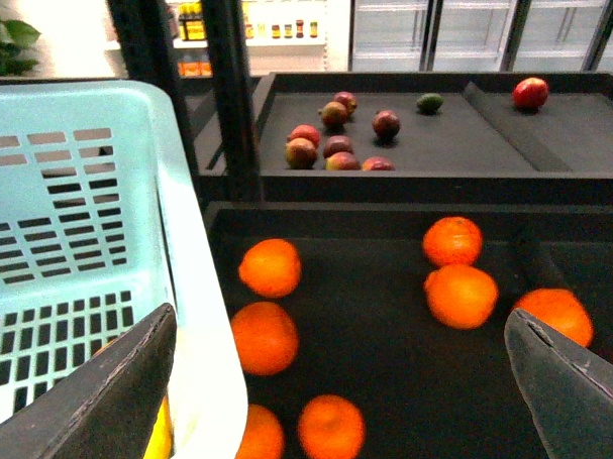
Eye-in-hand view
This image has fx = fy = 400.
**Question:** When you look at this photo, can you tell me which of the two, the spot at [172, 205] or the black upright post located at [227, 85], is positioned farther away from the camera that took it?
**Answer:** The black upright post located at [227, 85], it's more distant.

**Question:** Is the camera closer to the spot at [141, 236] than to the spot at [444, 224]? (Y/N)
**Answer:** Y

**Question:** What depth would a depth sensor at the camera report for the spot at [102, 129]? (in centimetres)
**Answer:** The camera is 31.5 centimetres from the spot at [102, 129].

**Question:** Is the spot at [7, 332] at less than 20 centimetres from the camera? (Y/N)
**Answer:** N

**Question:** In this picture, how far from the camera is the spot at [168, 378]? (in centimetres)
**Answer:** Somewhere near 9.5 centimetres.

